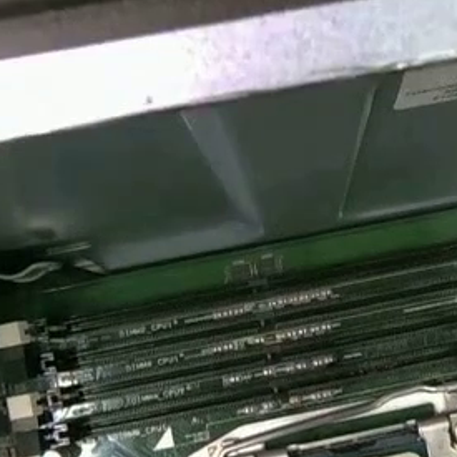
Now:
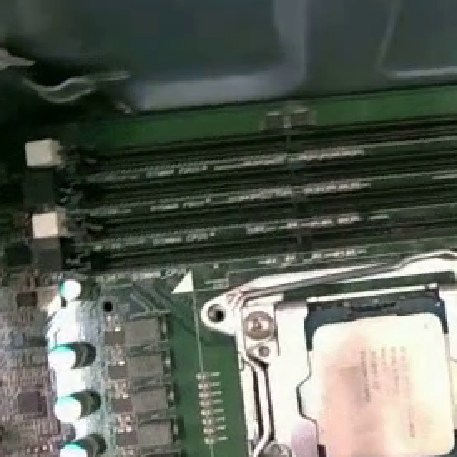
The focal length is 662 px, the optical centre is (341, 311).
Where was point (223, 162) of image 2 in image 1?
[193, 315]
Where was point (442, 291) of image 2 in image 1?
[422, 427]
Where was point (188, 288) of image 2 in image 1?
[169, 443]
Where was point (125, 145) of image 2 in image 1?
[94, 308]
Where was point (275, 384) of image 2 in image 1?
out of view
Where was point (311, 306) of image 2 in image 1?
[292, 454]
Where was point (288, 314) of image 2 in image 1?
out of view
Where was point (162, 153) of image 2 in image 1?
[131, 314]
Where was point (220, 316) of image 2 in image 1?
out of view
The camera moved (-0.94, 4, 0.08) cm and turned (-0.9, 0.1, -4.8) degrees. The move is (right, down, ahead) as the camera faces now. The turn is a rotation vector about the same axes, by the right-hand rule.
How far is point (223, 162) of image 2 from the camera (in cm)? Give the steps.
In image 1: (193, 315)
Lens distortion: small
Without the rotation = (193, 315) rotated by (0.9, -0.1, 4.8) degrees = (192, 292)
Shift in y = 292 - 162 = 130 px
Pixels from centre = 292 - 311 = -19 px
Depth = (focal length * move down - pixels from centre * move ahead) / shift = (662 * 4 - (-19) * 0.08) / 130 = (2648 - (-1.52)) / 130 = 2649.52 / 130 = 20.4 cm
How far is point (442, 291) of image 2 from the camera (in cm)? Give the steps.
In image 1: (422, 427)
Lens distortion: small
Without the rotation = (422, 427) rotated by (0.9, -0.1, 4.8) degrees = (411, 423)
Shift in y = 423 - 291 = 132 px
Pixels from centre = 423 - 311 = 112 px
Depth = (focal length * move down - pixels from centre * move ahead) / shift = (662 * 4 - 112 * 0.08) / 132 = (2648 - 8.96) / 132 = 2639.04 / 132 = 20.0 cm
